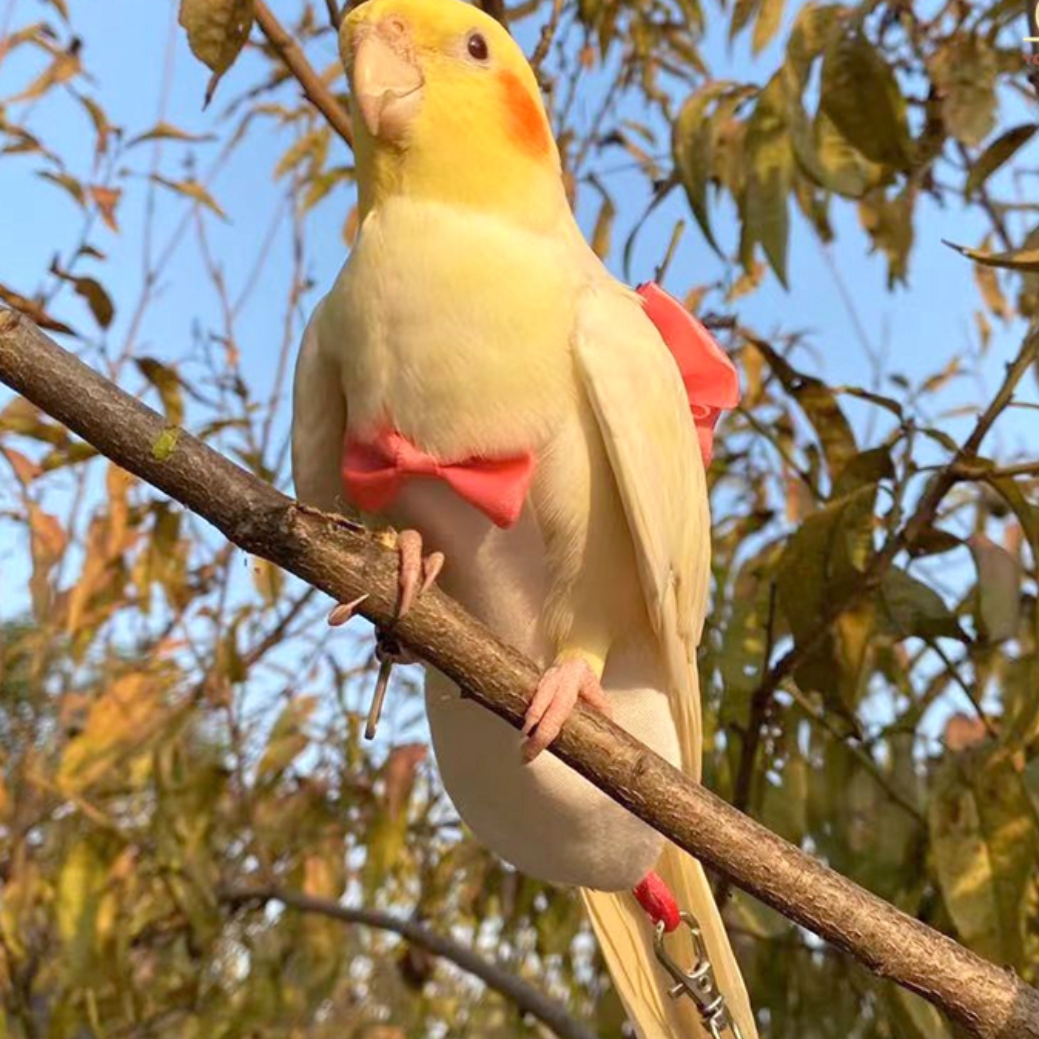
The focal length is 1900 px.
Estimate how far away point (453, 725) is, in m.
0.41
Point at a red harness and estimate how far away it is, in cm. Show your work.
Location: (517, 470)
Edge pixels: (353, 501), (726, 359)
Apparent size = sqrt((726 - 353)^2 + (501 - 359)^2) = 399 px
Real size: about 7.9 cm
Depth = focal length * real size / apparent size = 1900 * 7.9 / 399 = 37.6 cm
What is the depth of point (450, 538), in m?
0.39
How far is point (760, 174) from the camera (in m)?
0.53
